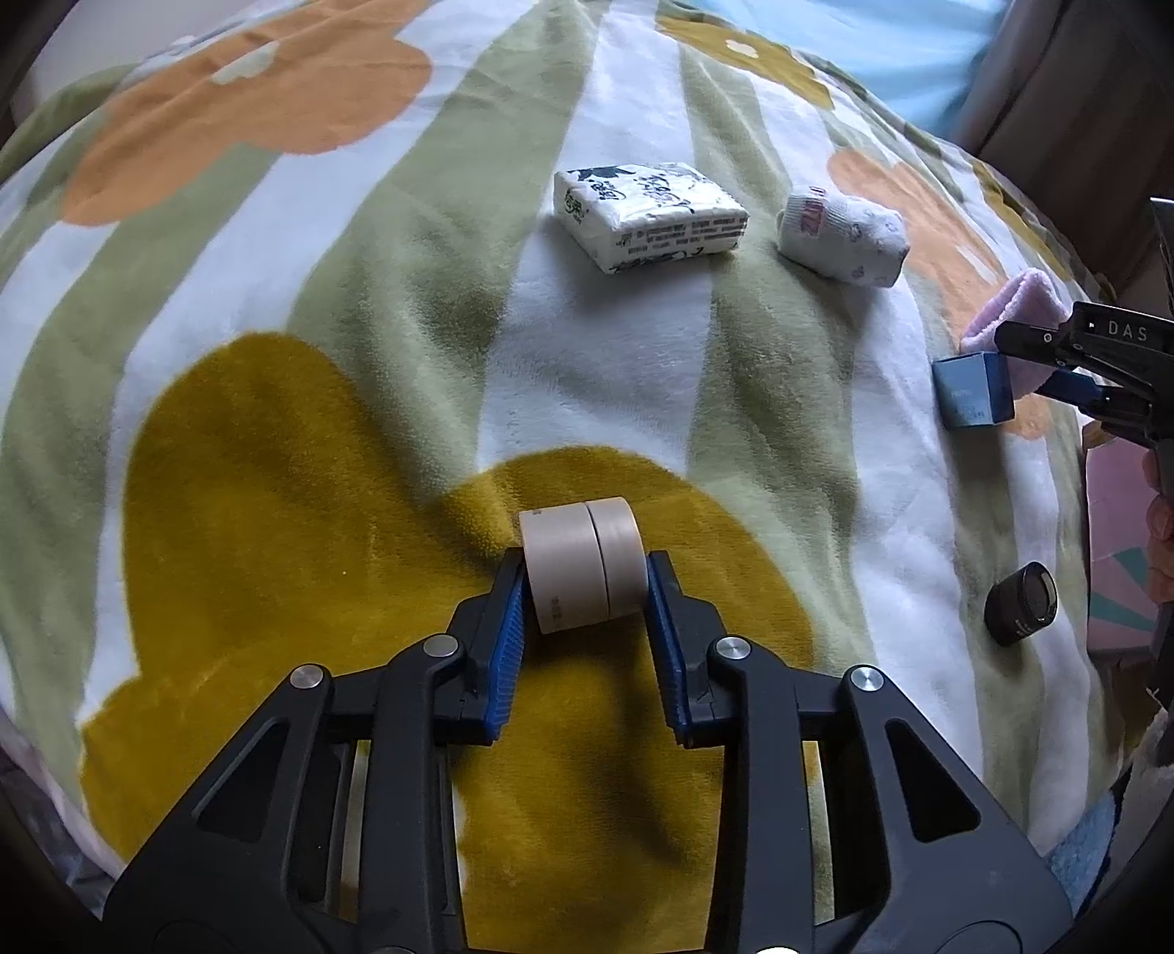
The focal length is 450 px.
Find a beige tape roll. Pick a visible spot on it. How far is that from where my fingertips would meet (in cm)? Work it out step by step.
Where the fingertips would meet: at (587, 567), depth ≈ 13.1 cm
Beige tape roll: at (585, 551), depth ≈ 10.6 cm
Forward = object depth - fingertip depth = 10.6 - 13.1 = -2.5 cm
Right of the fingertips ≈ -0.1 cm
Down from the fingertips ≈ -1.0 cm
Straight-line distance = √(forward² + right² + down²) = √((-2.5)² + (-0.1)² + (-1.0)²) = 2.7 cm
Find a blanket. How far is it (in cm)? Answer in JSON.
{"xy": [307, 336], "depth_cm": 11.9}
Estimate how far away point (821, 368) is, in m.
0.161
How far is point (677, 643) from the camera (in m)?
0.081
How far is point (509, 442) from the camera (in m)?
0.137
